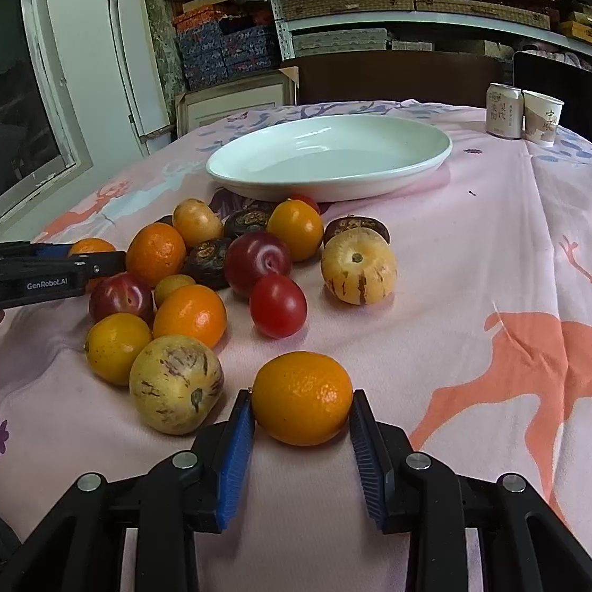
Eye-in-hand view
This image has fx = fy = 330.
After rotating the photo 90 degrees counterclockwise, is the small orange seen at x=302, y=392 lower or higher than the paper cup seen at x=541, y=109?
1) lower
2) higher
1) lower
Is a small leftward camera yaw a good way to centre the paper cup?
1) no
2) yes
1) no
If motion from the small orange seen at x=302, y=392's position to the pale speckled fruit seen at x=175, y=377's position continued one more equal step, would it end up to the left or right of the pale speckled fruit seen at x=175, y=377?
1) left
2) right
1) left
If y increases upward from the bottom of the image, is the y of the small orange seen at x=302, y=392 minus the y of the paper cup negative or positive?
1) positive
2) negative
2) negative
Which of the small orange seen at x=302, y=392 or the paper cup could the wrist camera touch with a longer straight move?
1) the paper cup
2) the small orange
1) the paper cup
